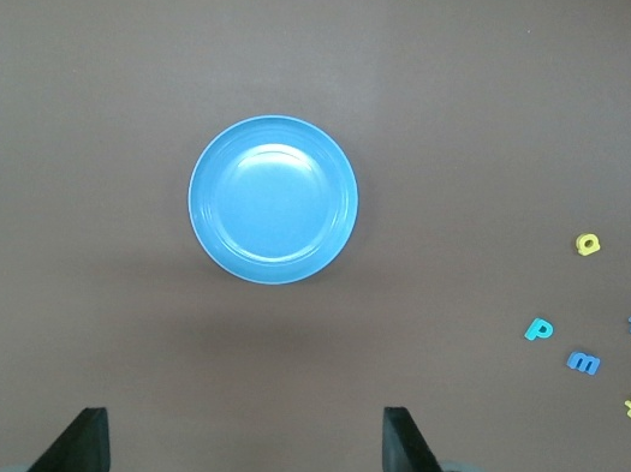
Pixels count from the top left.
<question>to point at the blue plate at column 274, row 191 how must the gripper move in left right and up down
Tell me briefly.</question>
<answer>0.7 centimetres to the right and 8.8 centimetres up.</answer>
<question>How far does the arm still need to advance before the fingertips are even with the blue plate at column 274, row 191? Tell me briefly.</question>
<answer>Something like 40.6 centimetres.</answer>
